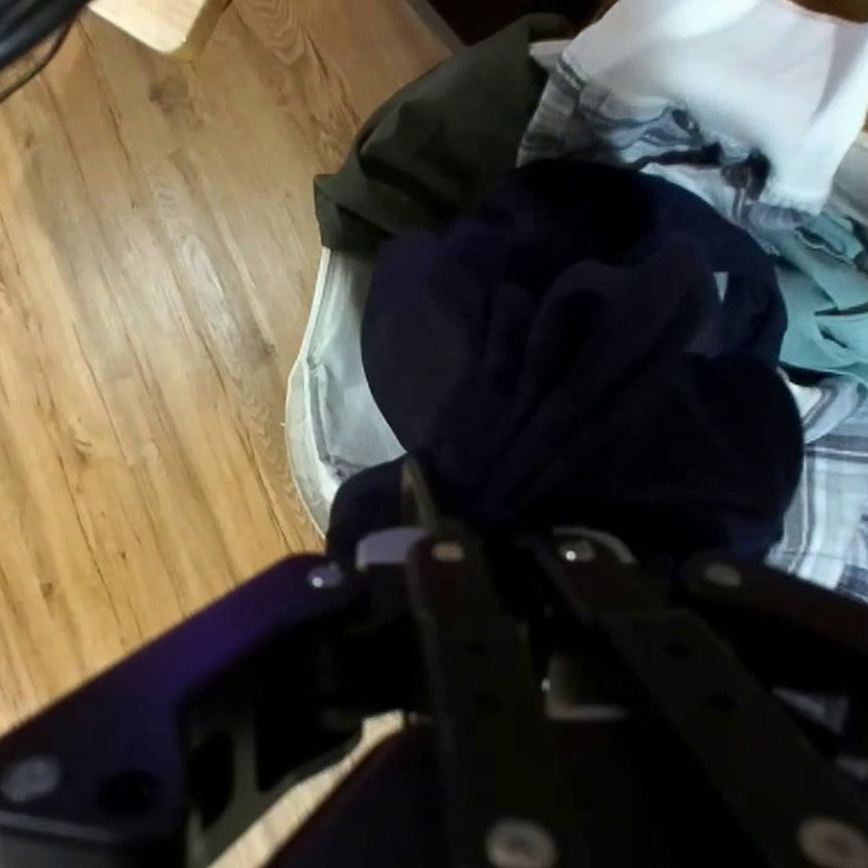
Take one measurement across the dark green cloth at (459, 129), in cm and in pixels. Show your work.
True size ≈ 13.3 cm
Edge pixels: (320, 234), (540, 69)
Size in the image = √((540 - 320)² + (234 - 69)²) = 275 px
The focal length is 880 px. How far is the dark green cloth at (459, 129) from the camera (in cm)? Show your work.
Depth = focal length × true size / size in the image = 880 × 13.3 / 275 = 42.6 cm
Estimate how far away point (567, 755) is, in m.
0.090
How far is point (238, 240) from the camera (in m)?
1.374
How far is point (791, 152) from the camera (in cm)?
31.9
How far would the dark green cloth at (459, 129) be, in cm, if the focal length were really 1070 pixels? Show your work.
Depth = focal length × true size / size in the image = 1070 × 13.3 / 275 = 51.7 cm
